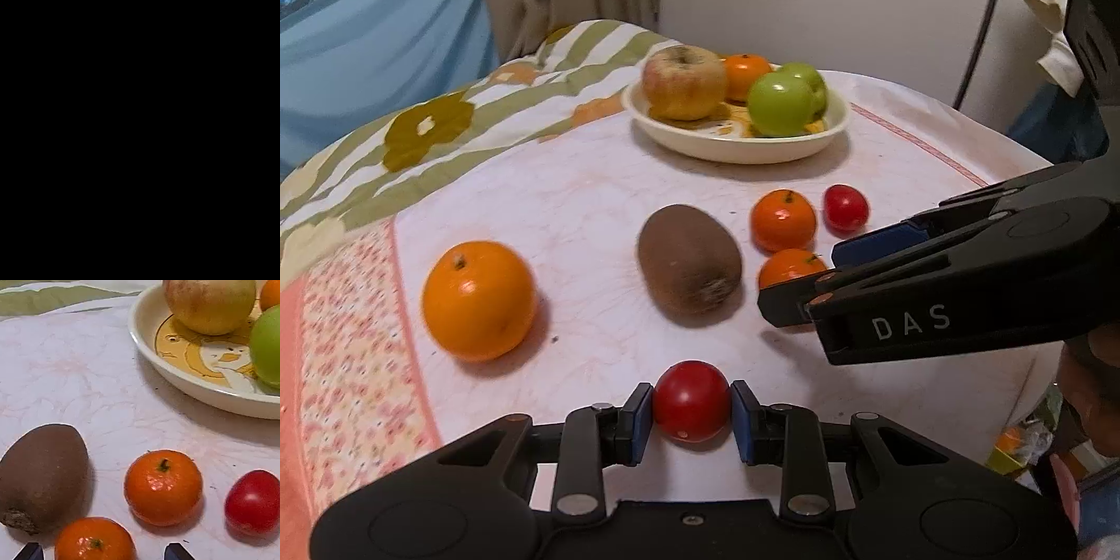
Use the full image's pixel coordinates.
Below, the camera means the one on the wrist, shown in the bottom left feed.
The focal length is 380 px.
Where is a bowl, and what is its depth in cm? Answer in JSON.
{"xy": [197, 393], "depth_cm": 21.8}
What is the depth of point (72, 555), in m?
0.159
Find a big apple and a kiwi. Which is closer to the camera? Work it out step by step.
Big apple: at (208, 290), depth ≈ 24.1 cm
Kiwi: at (40, 478), depth ≈ 18.0 cm
Compare the depths: 18.0 < 24.1
Closer to the camera: kiwi
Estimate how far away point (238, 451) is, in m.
0.214
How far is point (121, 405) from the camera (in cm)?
25.4
